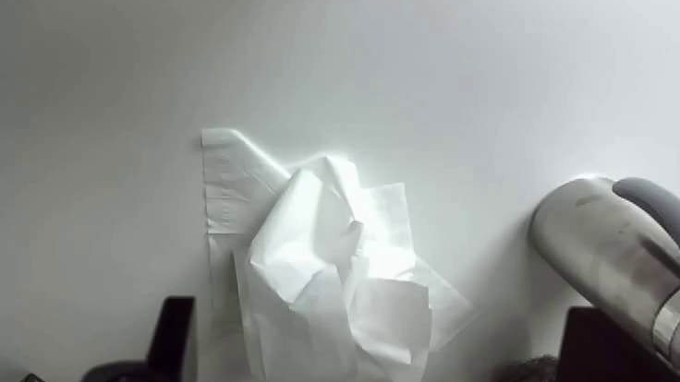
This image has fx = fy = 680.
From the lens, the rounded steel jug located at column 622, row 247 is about fifty-six centimetres away.
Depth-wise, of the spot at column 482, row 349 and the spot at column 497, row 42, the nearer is the spot at column 497, row 42.
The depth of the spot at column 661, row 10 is sixty-four centimetres.
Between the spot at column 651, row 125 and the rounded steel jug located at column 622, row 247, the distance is seventeen centimetres.
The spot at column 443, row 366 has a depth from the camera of seventy-three centimetres.
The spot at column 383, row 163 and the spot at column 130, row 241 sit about twenty-five centimetres from each other.
